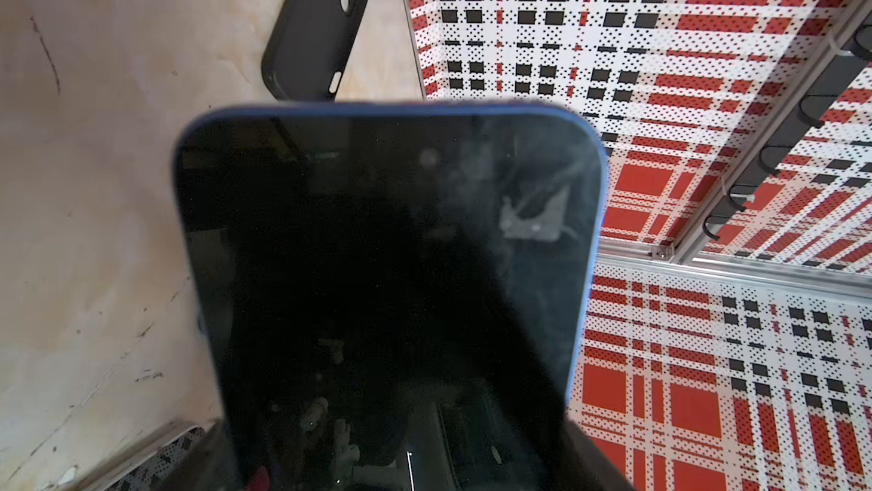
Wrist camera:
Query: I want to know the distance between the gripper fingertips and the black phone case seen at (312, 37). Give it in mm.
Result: around 272 millimetres
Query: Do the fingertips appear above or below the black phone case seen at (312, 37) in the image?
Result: below
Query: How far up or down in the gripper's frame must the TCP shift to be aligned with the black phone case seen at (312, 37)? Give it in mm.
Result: up by 63 millimetres
